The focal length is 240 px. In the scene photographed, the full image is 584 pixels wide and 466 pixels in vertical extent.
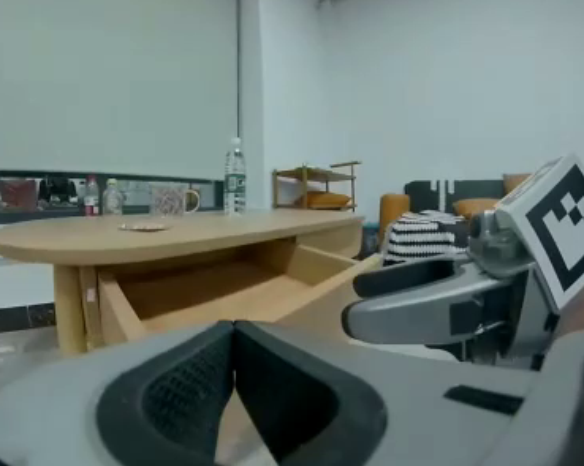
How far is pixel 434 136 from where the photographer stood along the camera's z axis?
6.096 feet

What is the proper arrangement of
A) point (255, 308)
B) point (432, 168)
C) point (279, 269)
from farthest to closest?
point (432, 168)
point (279, 269)
point (255, 308)

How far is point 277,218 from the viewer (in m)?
0.58

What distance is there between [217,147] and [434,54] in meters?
2.05

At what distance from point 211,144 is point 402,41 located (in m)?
2.03

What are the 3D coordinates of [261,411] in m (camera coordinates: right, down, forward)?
(-0.009, 0.074, 0.088)

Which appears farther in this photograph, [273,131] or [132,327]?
[273,131]

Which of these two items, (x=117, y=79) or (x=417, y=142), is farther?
(x=417, y=142)

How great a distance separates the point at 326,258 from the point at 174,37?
5.133 ft

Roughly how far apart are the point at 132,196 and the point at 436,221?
5.832ft

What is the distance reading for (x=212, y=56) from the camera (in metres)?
1.30

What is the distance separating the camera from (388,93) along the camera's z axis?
198.2cm

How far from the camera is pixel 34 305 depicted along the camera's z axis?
564mm

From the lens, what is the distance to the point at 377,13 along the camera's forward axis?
184.2cm

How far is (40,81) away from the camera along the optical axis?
1.781 feet

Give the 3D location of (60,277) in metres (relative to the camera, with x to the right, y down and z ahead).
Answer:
(-0.263, 0.061, 0.197)

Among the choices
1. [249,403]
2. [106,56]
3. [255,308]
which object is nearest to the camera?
[249,403]

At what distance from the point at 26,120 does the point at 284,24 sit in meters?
1.97

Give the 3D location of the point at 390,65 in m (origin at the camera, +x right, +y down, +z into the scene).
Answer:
(0.987, -1.505, 1.920)

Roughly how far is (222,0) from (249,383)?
223.5cm

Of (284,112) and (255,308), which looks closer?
(255,308)

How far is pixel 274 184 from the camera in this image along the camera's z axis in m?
1.57

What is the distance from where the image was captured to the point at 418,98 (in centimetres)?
186.0
